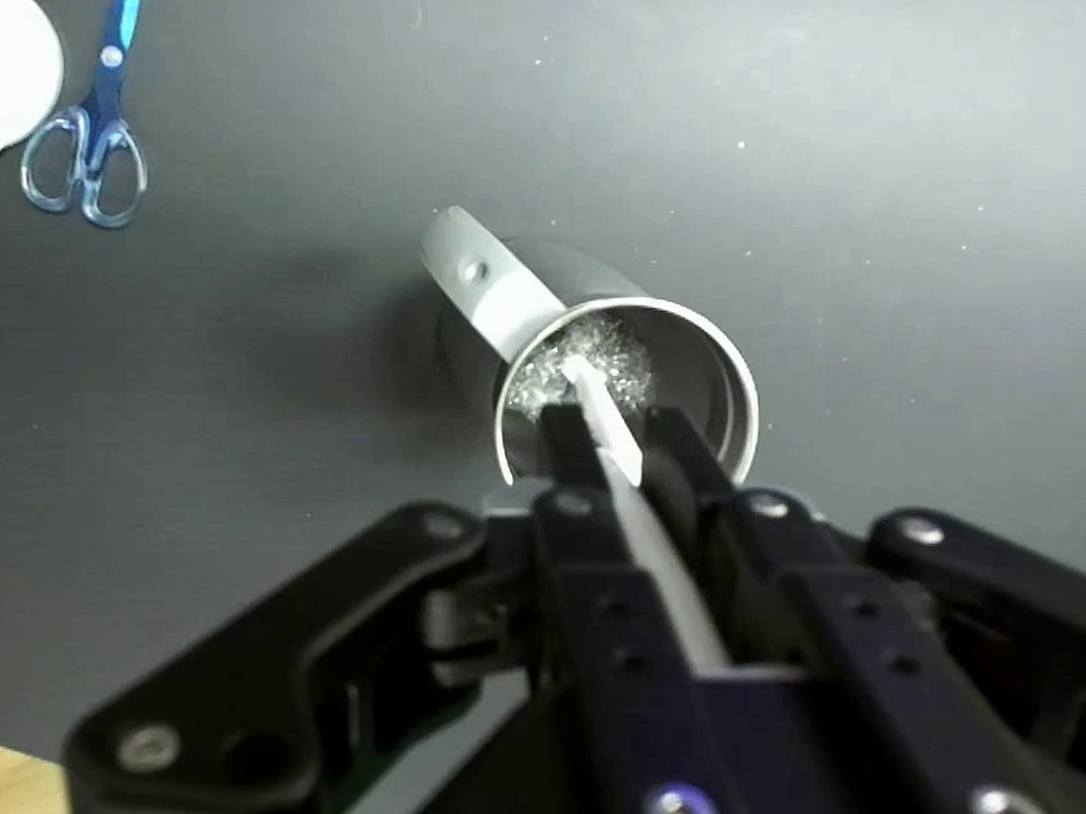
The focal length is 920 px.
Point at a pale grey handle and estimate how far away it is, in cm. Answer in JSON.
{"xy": [495, 289], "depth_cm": 29.4}
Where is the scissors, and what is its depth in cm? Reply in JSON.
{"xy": [92, 120], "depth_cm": 48.5}
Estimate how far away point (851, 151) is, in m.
0.516
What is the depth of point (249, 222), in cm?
50.3
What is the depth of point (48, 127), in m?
0.484
